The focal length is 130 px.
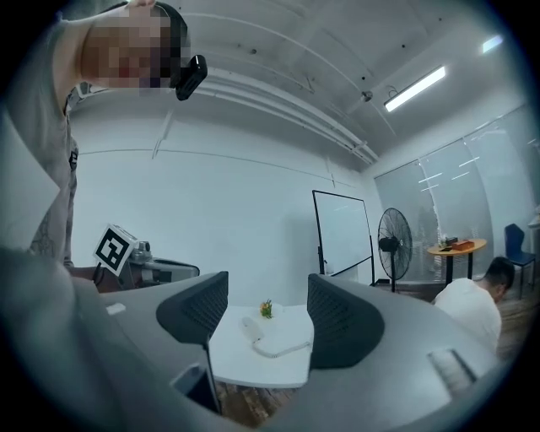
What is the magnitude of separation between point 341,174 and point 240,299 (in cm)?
254.5

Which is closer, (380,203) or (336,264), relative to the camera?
(336,264)

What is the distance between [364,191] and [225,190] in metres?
2.941

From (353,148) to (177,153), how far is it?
104.58 inches

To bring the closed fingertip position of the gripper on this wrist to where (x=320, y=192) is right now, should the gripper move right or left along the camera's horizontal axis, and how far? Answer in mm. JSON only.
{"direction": "right", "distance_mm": 550}

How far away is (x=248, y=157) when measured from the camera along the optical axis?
1.397 metres

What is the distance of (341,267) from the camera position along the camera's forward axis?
1.199 meters

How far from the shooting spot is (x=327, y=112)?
1711 mm

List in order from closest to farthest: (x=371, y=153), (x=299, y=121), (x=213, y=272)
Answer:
(x=213, y=272) < (x=299, y=121) < (x=371, y=153)

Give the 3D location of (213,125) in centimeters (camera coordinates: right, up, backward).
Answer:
(-69.4, 108.5, -131.0)

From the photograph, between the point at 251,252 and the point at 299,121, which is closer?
the point at 251,252

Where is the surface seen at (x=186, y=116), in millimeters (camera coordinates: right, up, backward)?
(-1029, 1193, -1179)

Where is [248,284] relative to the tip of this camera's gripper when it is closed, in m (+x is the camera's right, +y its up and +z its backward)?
(-0.184, -0.593, -0.954)

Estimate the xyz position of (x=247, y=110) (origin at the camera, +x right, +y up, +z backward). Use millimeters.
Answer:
(-335, 1583, -1623)

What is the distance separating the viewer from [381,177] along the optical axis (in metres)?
2.191

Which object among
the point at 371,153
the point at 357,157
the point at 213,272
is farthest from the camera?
the point at 357,157

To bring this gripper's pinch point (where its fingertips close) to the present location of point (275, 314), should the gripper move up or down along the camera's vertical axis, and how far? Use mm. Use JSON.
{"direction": "down", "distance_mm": 561}

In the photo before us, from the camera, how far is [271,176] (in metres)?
1.464

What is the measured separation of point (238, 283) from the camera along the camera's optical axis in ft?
3.377

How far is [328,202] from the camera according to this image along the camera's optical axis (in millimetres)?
1338

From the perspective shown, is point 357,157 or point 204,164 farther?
point 357,157

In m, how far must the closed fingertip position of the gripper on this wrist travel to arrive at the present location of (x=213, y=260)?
1.060

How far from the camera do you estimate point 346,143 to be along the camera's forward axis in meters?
1.827

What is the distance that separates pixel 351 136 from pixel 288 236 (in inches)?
74.63

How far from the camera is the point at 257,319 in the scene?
2.088 feet

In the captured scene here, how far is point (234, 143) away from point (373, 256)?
2509 mm

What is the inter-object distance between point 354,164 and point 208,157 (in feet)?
10.348
